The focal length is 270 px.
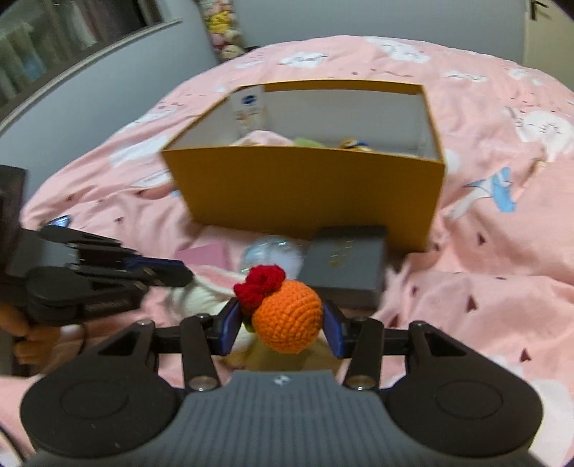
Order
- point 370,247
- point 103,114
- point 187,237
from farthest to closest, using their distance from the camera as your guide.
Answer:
point 103,114 > point 187,237 > point 370,247

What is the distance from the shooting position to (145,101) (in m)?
1.469

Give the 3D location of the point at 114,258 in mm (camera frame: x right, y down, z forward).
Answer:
(-143, 13, 198)

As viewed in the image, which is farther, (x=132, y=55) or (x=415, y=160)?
(x=132, y=55)

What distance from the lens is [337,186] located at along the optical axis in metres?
0.232

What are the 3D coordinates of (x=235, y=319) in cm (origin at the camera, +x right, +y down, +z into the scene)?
(-2.2, 3.6, 12.2)

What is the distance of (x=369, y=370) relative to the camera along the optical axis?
63 millimetres

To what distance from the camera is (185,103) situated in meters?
0.689

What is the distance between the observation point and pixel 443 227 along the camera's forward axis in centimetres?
28.4

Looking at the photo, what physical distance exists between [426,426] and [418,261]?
0.230 meters

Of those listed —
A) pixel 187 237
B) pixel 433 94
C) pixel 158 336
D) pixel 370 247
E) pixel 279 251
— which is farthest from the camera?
pixel 433 94

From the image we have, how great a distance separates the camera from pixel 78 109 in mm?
1055

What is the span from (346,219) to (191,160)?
0.574 ft

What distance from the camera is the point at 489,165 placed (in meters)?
0.275

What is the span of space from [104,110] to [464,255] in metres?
1.795

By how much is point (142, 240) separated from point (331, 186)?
0.821ft

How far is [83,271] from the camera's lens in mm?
138

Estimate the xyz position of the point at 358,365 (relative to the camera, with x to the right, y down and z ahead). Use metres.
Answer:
(0.021, 0.033, 0.066)

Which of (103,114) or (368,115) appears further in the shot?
(103,114)

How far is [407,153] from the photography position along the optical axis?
371 mm

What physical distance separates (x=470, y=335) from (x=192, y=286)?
0.223m

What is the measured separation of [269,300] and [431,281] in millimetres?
154

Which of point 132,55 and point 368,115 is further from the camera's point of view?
point 132,55
